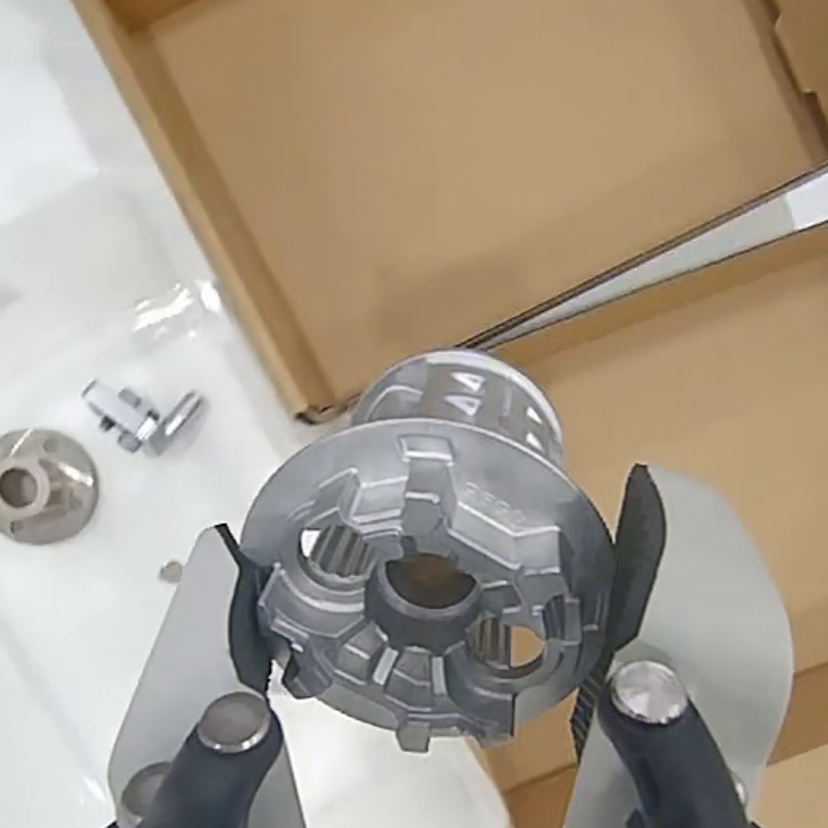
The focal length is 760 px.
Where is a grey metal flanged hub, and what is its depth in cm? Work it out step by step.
Location: (433, 555)
Edge pixels: (268, 634), (582, 492)
Apparent span = √((582 − 268)² + (634 − 492)²) = 345 px
Actual span ≈ 4.9 cm
Depth = focal length × actual span / apparent span = 760 × 4.9 / 345 = 10.8 cm
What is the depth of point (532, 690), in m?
0.111
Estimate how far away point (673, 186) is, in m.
0.368
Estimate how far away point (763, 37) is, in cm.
36.7
